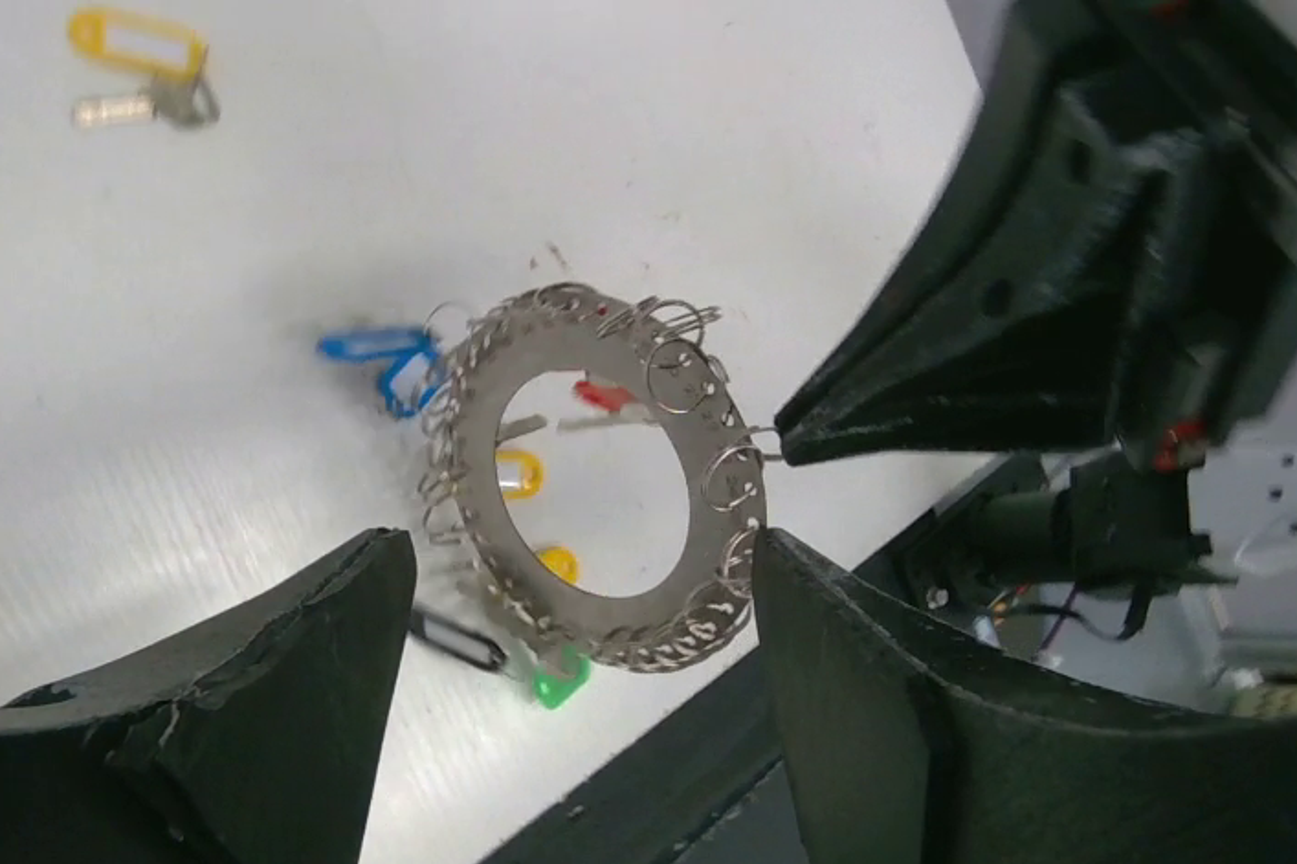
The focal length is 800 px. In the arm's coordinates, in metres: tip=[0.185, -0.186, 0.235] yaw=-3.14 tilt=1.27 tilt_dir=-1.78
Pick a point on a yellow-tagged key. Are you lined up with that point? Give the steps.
Yellow-tagged key: at (131, 41)
Spot straight below the gripper: (288, 629)
Gap right in the image ~ -0.095 m
Gap up in the image ~ 0.224 m
Image right, in the arm's axes = (cos(yaw), sin(yaw)) = (cos(-3.14), sin(-3.14)) = (-1.000, -0.002)
Image up, in the arm's axes = (-sin(yaw), cos(yaw)) = (0.002, -1.000)
Move = gap right * image right + gap up * image up = -0.095 * (-1.000, -0.002) + 0.224 * (0.002, -1.000) = (0.095, -0.224) m
New position = tip + move = (0.185, -0.186) + (0.095, -0.224) = (0.280, -0.410) m
Distance to move = sqrt(0.095**2 + (-0.224)**2) = 0.243 m
Lined up (within 0.02 m)? 0.243 >= 0.02, so no
